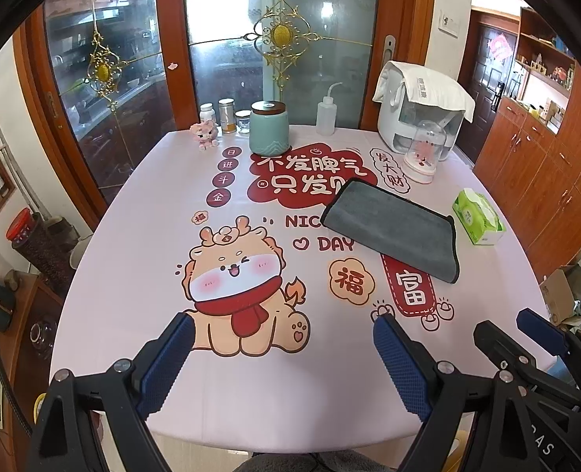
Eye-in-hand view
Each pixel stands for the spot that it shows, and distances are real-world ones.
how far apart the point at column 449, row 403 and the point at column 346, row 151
70.5 cm

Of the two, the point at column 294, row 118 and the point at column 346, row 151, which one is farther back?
the point at column 294, row 118

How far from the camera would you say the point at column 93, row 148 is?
83.1 cm

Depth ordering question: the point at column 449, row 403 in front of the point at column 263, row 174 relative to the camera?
yep

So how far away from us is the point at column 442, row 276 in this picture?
38.8 cm

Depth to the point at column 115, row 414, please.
4.1 cm

